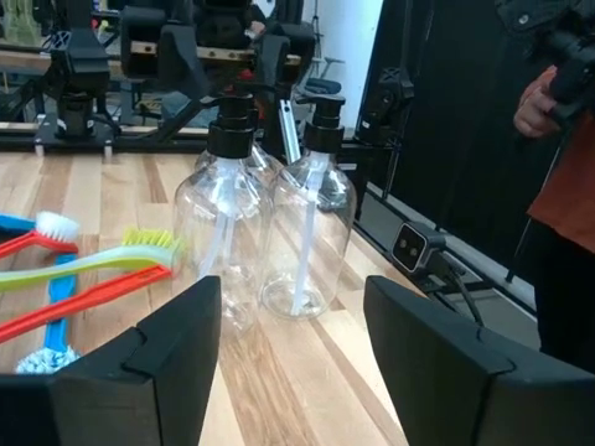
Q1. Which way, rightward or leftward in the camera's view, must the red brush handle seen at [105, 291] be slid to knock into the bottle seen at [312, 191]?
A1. rightward

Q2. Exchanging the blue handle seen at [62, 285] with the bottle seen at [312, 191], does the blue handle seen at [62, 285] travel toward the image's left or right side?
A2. right

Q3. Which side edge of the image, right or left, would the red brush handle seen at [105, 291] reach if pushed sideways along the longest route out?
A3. right

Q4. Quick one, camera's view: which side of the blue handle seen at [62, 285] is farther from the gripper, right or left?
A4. left

